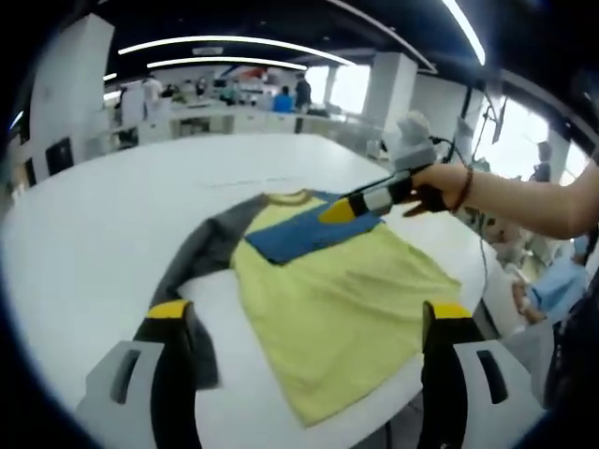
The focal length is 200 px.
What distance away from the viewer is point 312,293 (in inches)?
10.49

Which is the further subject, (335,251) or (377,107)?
(377,107)

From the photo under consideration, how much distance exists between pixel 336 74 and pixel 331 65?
410mm

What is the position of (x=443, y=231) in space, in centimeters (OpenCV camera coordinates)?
(39.4, 3.1, 48.0)

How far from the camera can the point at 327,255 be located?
0.334 m

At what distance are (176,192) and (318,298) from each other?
1.388 feet

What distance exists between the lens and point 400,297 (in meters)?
0.277

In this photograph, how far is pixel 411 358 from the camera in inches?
7.49

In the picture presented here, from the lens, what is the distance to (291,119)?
7.541 ft

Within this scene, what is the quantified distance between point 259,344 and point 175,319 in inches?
5.69

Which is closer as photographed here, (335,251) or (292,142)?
(335,251)

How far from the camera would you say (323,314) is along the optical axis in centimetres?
24.0

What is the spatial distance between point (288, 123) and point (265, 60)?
16.366ft

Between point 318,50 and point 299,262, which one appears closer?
point 299,262

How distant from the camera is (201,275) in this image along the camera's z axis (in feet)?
0.832

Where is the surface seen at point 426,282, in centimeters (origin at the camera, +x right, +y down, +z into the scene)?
(22.2, 11.4, 31.1)

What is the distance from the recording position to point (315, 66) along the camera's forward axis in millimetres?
5519

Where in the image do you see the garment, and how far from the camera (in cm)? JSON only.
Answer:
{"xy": [328, 281], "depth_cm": 28.9}
